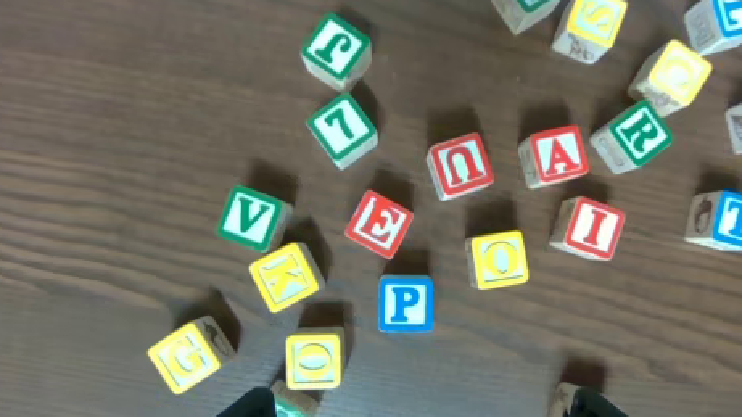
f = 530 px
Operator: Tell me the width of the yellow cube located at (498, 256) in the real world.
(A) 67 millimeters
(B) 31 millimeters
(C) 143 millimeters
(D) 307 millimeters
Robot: B
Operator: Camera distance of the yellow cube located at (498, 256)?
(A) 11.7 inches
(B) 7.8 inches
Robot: A
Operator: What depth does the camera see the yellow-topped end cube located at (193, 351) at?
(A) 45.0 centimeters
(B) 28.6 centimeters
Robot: B
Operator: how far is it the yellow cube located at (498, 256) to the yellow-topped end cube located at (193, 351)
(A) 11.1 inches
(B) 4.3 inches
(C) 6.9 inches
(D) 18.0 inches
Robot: C
